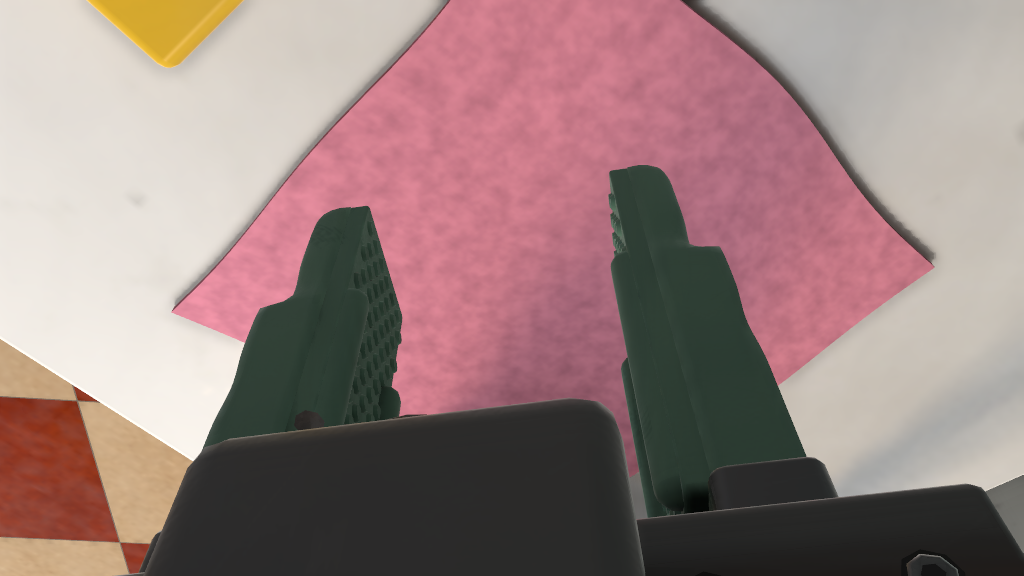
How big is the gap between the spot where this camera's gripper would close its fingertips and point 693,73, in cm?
20.2

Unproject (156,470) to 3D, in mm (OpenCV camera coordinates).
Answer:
(-759, 389, 1711)

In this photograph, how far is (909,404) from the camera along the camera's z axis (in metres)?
0.45

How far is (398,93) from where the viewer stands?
1.083ft

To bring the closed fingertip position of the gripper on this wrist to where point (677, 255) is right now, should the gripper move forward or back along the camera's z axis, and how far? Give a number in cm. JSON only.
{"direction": "back", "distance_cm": 3.7}

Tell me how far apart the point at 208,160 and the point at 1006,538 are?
1.127 feet

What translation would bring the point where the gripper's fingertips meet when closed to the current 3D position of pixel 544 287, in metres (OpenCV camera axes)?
(0.018, 0.008, 0.233)

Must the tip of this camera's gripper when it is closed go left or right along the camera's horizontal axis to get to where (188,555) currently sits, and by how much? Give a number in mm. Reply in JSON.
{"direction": "left", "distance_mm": 18}

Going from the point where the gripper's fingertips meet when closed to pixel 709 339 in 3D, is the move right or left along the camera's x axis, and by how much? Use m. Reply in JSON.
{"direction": "right", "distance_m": 0.028}

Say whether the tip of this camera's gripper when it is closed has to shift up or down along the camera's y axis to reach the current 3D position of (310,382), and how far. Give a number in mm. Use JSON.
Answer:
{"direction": "down", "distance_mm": 21}

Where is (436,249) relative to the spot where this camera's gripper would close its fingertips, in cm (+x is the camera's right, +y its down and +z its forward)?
(-3.3, -1.0, 21.9)

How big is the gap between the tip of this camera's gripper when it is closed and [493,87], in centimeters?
18.7

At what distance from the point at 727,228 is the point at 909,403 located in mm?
170

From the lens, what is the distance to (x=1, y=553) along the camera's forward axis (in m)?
1.87

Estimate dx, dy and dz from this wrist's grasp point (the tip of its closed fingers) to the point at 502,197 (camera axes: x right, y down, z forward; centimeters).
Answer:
(-0.2, -3.3, 20.3)

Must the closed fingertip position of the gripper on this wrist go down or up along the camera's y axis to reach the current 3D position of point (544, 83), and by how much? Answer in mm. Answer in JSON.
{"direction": "up", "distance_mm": 76}

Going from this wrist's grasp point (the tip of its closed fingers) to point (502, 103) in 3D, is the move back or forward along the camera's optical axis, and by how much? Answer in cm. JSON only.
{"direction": "forward", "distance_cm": 17.6}

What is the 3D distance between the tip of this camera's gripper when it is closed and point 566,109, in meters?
0.19

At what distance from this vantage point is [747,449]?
89mm

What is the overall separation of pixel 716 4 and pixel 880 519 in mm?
284
